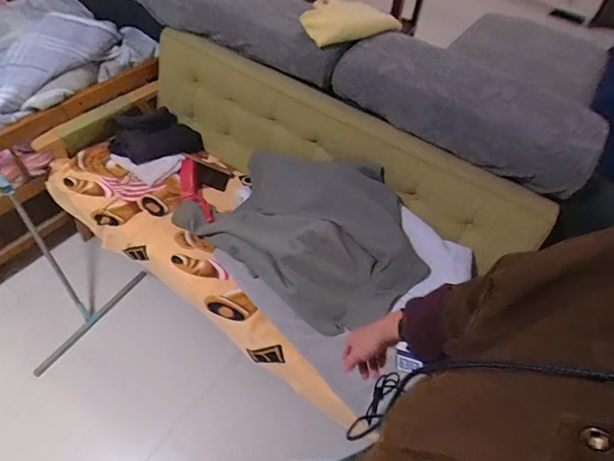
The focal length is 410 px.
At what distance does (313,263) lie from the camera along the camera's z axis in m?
1.098

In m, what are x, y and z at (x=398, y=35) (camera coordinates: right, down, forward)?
(0.277, -0.591, 1.236)

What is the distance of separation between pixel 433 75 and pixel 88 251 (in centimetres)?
134.5

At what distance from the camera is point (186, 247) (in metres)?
1.305

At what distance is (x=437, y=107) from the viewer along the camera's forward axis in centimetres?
115.6

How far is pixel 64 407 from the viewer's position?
1.416 meters

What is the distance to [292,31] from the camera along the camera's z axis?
124.0cm

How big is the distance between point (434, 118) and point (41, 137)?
1.292m

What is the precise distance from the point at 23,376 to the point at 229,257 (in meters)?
1.003

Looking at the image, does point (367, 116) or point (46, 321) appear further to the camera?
point (46, 321)

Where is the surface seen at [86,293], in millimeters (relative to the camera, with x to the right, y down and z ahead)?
(-804, 231, 1481)

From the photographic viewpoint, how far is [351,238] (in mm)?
1139

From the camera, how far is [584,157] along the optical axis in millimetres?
1021

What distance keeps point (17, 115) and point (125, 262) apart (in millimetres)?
618

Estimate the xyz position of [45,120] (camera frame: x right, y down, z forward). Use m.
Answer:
(-0.889, -0.372, 1.380)

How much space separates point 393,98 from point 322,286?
0.589 m

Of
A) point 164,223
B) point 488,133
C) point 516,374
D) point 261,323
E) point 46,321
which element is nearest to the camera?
point 516,374

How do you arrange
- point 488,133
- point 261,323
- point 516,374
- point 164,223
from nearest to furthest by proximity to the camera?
point 516,374, point 488,133, point 261,323, point 164,223

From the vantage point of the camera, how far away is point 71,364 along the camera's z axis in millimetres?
1426

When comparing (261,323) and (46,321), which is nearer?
(261,323)

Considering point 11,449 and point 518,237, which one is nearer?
point 518,237

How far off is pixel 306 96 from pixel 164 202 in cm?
62.0

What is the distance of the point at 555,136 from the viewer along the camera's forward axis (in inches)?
40.31
